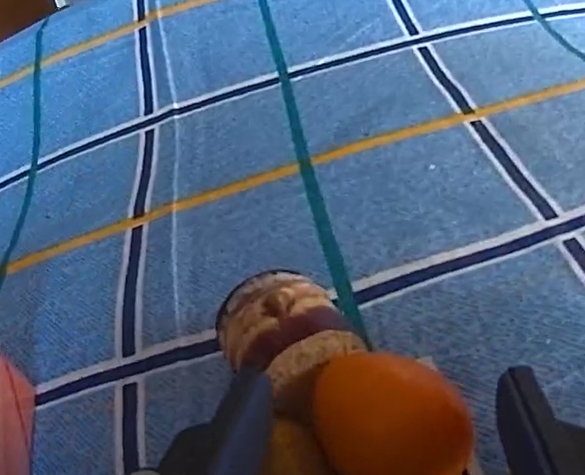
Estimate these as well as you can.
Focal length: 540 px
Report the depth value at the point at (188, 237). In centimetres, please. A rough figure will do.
22
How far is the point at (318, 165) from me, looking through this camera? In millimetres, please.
230
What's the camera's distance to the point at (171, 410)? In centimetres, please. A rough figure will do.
16
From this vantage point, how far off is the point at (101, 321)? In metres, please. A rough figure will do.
0.19
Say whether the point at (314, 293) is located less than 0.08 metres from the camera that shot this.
Nope
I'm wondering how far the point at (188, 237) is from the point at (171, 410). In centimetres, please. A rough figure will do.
8
